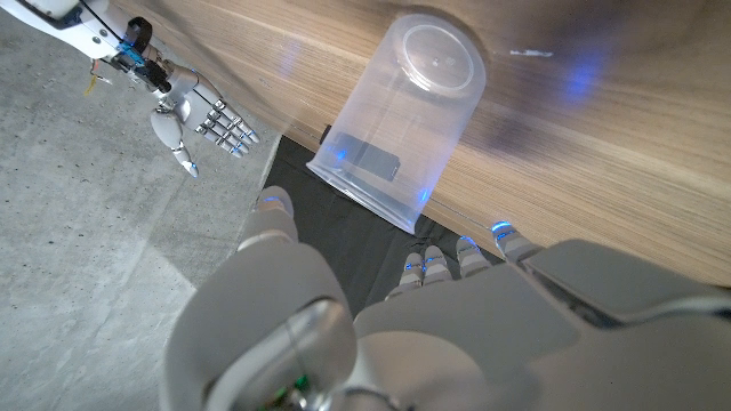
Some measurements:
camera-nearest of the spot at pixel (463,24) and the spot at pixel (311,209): The spot at pixel (463,24).
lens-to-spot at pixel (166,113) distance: 43.4 cm.
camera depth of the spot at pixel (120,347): 95.5 cm.
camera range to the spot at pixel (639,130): 12.3 cm.
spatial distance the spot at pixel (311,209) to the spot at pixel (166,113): 63.4 cm.
